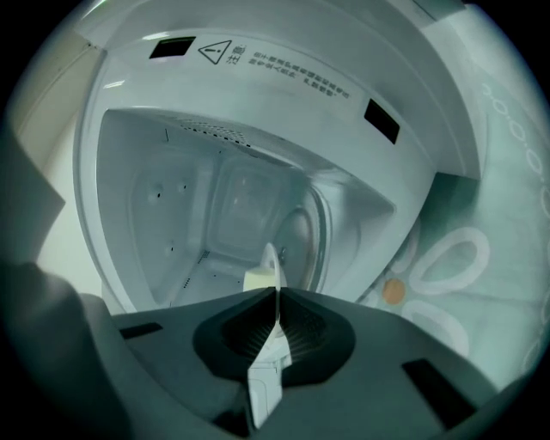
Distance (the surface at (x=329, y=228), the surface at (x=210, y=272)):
0.315 meters.
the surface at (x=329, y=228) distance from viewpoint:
0.121 meters.
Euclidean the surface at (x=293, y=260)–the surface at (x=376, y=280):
0.109 meters.
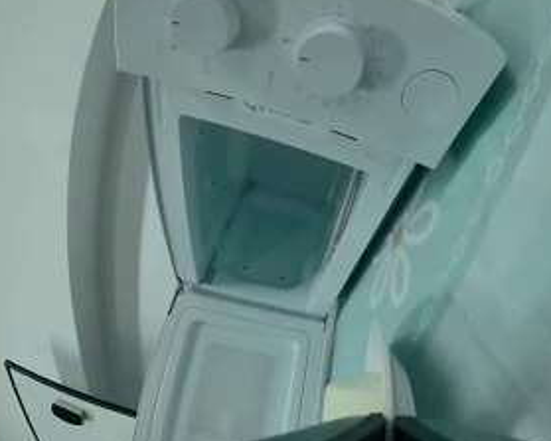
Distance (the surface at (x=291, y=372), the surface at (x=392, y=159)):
0.337 meters.
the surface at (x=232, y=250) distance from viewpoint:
0.527 meters.
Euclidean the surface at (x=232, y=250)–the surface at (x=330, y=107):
0.374 meters.
